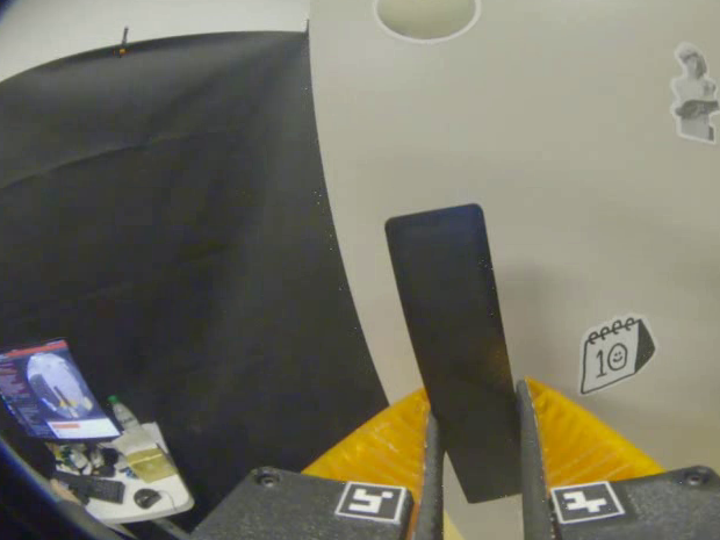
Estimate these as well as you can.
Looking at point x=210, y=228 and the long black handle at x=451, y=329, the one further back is point x=210, y=228.
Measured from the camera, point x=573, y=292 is 135 mm away.
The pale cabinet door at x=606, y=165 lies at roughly 123 mm from the camera.
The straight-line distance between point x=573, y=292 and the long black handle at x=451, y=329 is 60 mm.
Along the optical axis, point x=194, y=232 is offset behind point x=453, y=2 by 808 mm.
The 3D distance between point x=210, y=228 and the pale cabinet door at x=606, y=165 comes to 986 mm.
